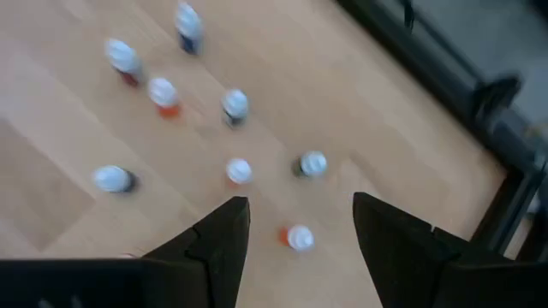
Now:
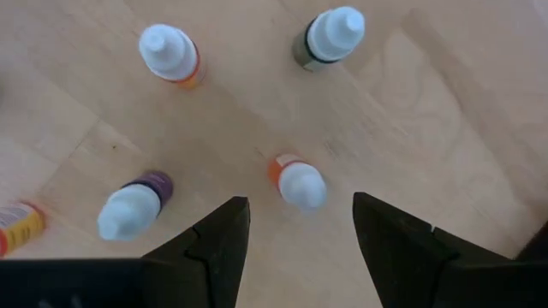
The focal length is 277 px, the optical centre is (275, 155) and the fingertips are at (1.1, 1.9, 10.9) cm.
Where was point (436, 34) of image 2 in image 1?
[367, 162]
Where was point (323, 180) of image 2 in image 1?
[313, 233]
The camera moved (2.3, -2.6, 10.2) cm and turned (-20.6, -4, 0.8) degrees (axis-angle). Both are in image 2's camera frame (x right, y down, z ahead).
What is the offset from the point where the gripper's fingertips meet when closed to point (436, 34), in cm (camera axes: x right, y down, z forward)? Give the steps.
In image 1: (367, 162)
Lens distortion: small
Corrected for the turn = (367, 162) rotated by (20.6, 4, -0.8) degrees = (395, 56)
Shift in x = 395 - 436 = -41 px
Pixels from centre = 395 - 275 = 120 px
Depth = (focal length × move right - pixels from centre × move ahead) / shift = (277 × 2.3 - 120 × 10.2) / (-41) = (637.1 - 1224) / (-41) = -586.9 / (-41) = 14.3 cm
Right of the camera ≈ 8.5 cm
Down from the camera ≈ -6.3 cm
Offset = (right, down, depth) - fingertips = (8.5, -6.3, 14.3) - (1.1, 1.9, 10.9) = (7.4, -8.2, 3.4) cm
Between the fingers? no
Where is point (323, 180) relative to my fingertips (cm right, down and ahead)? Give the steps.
In image 1: (313, 233)
Lens distortion: small
Corrected for the turn = (313, 233) rotated by (20.6, 4, -0.8) degrees = (332, 131)
Shift in y = 131 - 180 = -49 px
Pixels from centre = 131 - 155 = -24 px
Depth = (focal length × move down - pixels from centre × move ahead) / shift = (277 × (-2.6) - (-24) × 10.2) / (-49) = (-720.2 - (-244.8)) / (-49) = -475.4 / (-49) = 9.7 cm
Right of the camera = (x - centre x) × depth / focal length = (323 - 275) × 9.7 / 277 = 1.7 cm
Down from the camera = (y - centre y) × depth / focal length = (180 - 155) × 9.7 / 277 = 0.9 cm
Offset = (right, down, depth) - fingertips = (1.7, 0.9, 9.7) - (1.1, 1.9, 10.9) = (0.6, -1.0, -1.2) cm
Between the fingers? maybe
